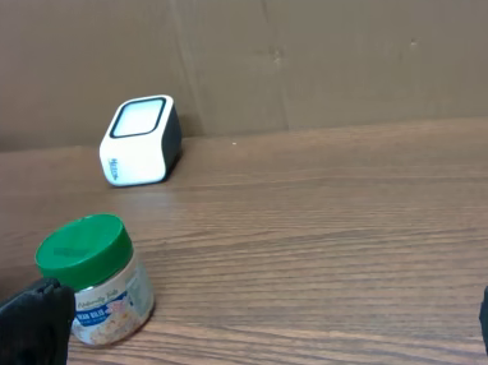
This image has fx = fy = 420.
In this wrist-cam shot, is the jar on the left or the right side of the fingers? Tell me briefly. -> Left, as far as I can tell.
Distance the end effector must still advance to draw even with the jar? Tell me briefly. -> 167 mm along the approach axis.
